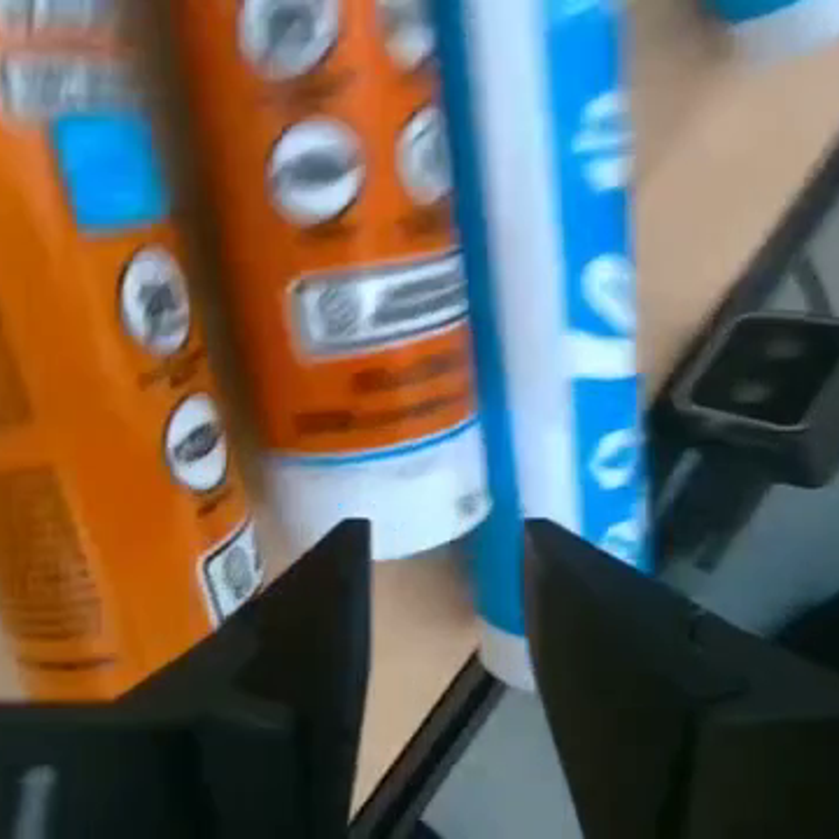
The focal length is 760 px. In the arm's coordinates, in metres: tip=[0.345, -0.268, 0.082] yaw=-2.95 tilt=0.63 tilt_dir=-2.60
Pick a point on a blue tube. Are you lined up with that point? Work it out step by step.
Blue tube: at (527, 50)
Spot straight below the gripper: (287, 492)
Gap right in the picture ~ 0.039 m
Gap up in the picture ~ 0.084 m
Picture right, in the arm's axes = (cos(yaw), sin(yaw)) = (cos(-2.95), sin(-2.95)) = (-0.982, -0.190)
Picture up, in the arm's axes = (-sin(yaw), cos(yaw)) = (0.190, -0.982)
Move = gap right * picture right + gap up * picture up = 0.039 * (-0.982, -0.190) + 0.084 * (0.190, -0.982) = (-0.022, -0.090) m
Target = tip + move = (0.345, -0.268) + (-0.022, -0.090) = (0.323, -0.358) m
Distance to move = sqrt((-0.022)**2 + (-0.090)**2) = 0.093 m
Lined up (within 0.02 m)? 0.093 >= 0.02, so no
